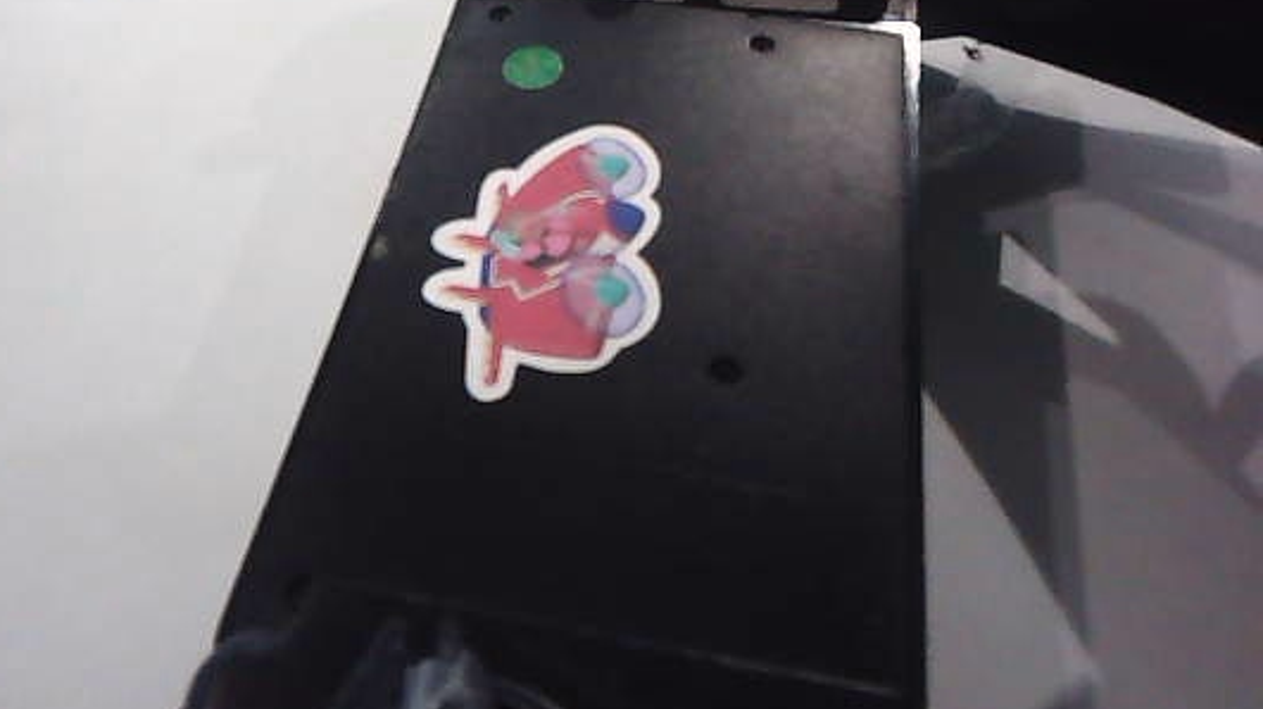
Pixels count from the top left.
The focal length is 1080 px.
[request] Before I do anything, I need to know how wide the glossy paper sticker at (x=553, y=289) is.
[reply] 34 mm
